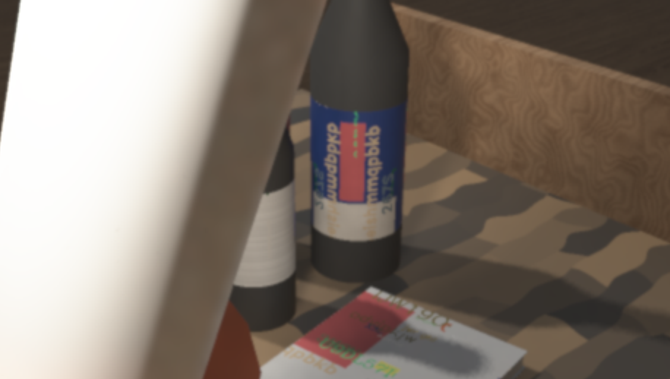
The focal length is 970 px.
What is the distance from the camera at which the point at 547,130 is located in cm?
100.8

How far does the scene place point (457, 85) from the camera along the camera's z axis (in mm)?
1085

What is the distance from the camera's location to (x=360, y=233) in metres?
0.766

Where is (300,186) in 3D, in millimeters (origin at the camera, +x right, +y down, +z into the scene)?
(-33, -3, 943)

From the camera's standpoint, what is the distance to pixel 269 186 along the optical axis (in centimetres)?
67.4

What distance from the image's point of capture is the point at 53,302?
27.6cm

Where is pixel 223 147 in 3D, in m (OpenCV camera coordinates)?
(-0.029, -0.011, 0.253)

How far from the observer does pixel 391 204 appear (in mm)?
766

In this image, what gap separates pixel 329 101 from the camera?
72.4cm

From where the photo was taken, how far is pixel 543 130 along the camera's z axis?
101.2 centimetres
